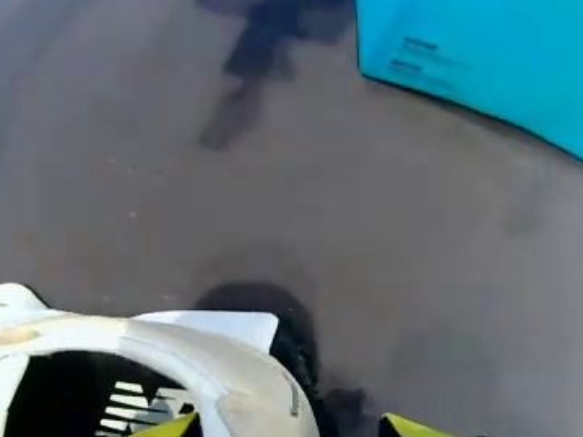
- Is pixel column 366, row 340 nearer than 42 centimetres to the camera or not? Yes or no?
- yes
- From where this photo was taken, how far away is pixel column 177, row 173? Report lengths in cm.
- It's roughly 18.3 centimetres from the lens.
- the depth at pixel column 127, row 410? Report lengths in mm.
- 109 millimetres.
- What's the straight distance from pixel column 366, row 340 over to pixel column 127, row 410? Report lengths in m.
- Estimated: 0.124 metres.
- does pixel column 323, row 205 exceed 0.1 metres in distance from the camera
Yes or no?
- yes
